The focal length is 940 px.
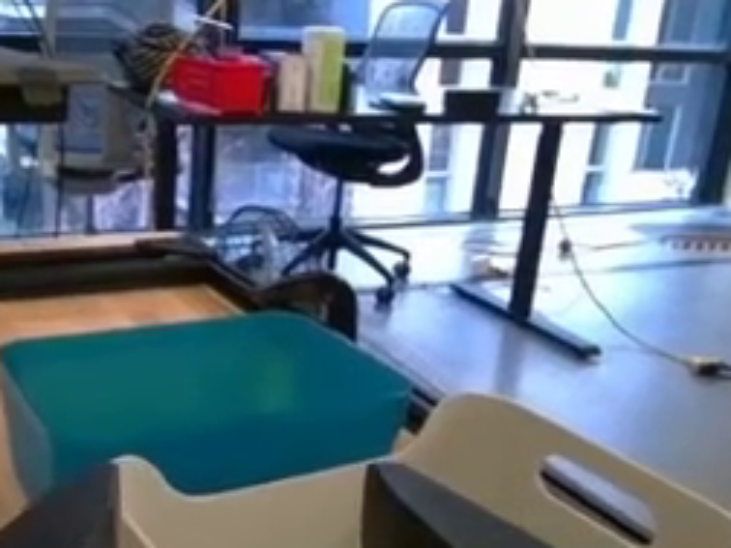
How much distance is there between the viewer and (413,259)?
4043 millimetres

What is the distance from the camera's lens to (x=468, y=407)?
16.33 inches

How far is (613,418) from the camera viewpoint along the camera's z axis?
277.6 cm

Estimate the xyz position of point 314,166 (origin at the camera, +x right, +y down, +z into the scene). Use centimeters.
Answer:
(-19.3, -37.6, 339.1)

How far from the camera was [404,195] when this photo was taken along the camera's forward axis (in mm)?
4358

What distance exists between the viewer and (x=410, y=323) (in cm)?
339.9

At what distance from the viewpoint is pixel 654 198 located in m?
5.29

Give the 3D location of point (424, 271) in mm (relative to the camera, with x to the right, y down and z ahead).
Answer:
(220, -7, 3984)

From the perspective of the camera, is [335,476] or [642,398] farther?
[642,398]

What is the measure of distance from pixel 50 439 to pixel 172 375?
0.15m

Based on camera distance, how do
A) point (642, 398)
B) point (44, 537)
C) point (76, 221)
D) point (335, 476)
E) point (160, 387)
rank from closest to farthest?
point (44, 537), point (335, 476), point (160, 387), point (642, 398), point (76, 221)

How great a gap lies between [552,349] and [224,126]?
143.2 centimetres

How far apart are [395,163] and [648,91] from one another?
82.58 inches

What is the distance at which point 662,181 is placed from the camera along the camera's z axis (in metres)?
5.27

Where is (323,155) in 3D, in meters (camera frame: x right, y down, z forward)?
(-0.164, -0.418, 3.409)

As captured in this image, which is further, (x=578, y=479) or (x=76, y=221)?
(x=76, y=221)

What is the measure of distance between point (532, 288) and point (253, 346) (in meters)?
3.10

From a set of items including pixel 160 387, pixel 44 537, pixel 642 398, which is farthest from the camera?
pixel 642 398

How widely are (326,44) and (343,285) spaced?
1.87 metres

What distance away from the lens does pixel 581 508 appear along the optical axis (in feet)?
1.28

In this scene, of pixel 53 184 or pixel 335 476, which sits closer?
pixel 335 476

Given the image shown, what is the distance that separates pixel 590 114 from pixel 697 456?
1088 millimetres

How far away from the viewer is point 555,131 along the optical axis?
10.807ft
